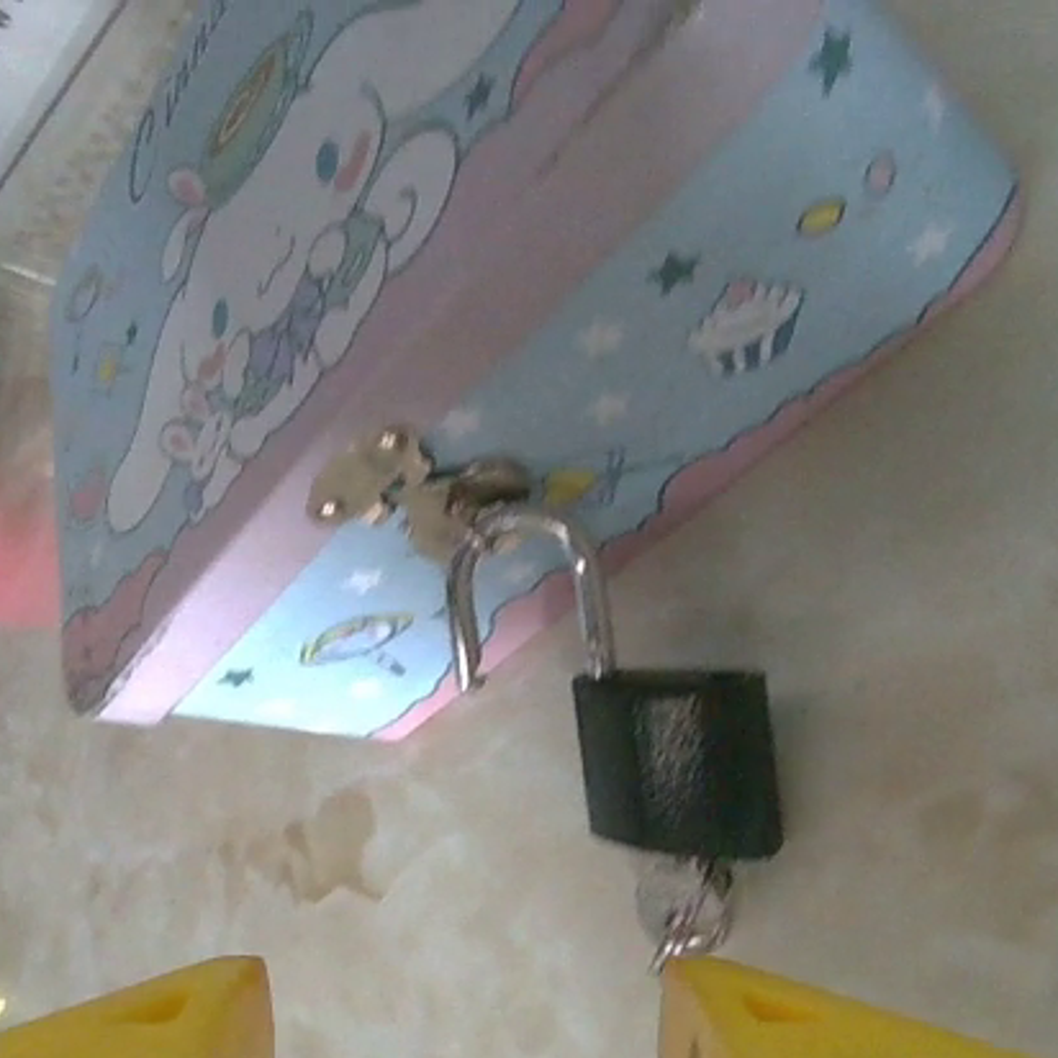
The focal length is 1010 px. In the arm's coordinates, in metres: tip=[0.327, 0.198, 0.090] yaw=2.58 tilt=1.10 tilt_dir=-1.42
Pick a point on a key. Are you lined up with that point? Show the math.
Key: pixel (686, 905)
Spot straight below the gripper: (912, 964)
Error right in the image ≈ -0.038 m
Error up in the image ≈ 0.008 m
Image right, in the arm's axes = (cos(yaw), sin(yaw)) = (cos(2.58), sin(2.58)) = (-0.846, 0.533)
Image up, in the arm's axes = (-sin(yaw), cos(yaw)) = (-0.533, -0.846)
Move = error right × image right + error up × image up = -0.038 × (-0.846, 0.533) + 0.008 × (-0.533, -0.846) = (0.028, -0.027) m
Goal = tip + move = (0.327, 0.198) + (0.028, -0.027) = (0.355, 0.171) m
Length of the move = √(0.028² + (-0.027)²) = 0.039 m
Lined up (within 0.02 m)? 0.039 ≥ 0.02, so no
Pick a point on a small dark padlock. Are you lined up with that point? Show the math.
Small dark padlock: pixel (676, 758)
Spot straight below the gripper: (912, 964)
Error right in the image ≈ -0.024 m
Error up in the image ≈ 0.030 m
Image right, in the arm's axes = (cos(yaw), sin(yaw)) = (cos(2.58), sin(2.58)) = (-0.846, 0.533)
Image up, in the arm's axes = (-sin(yaw), cos(yaw)) = (-0.533, -0.846)
Move = error right × image right + error up × image up = -0.024 × (-0.846, 0.533) + 0.030 × (-0.533, -0.846) = (0.004, -0.038) m
Goal = tip + move = (0.327, 0.198) + (0.004, -0.038) = (0.331, 0.160) m
Length of the move = √(0.004² + (-0.038)²) = 0.038 m
Lined up (within 0.02 m)? 0.038 ≥ 0.02, so no
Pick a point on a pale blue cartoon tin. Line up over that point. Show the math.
Pale blue cartoon tin: pixel (486, 283)
Spot straight below the gripper: (912, 964)
Error right in the image ≈ -0.004 m
Error up in the image ≈ 0.081 m
Image right, in the arm's axes = (cos(yaw), sin(yaw)) = (cos(2.58), sin(2.58)) = (-0.846, 0.533)
Image up, in the arm's axes = (-sin(yaw), cos(yaw)) = (-0.533, -0.846)
Move = error right × image right + error up × image up = -0.004 × (-0.846, 0.533) + 0.081 × (-0.533, -0.846) = (-0.040, -0.071) m
Goal = tip + move = (0.327, 0.198) + (-0.040, -0.071) = (0.287, 0.127) m
Length of the move = √((-0.040)² + (-0.071)²) = 0.081 m
Lined up to begin with (within 0.02 m)? 0.081 ≥ 0.02, so no
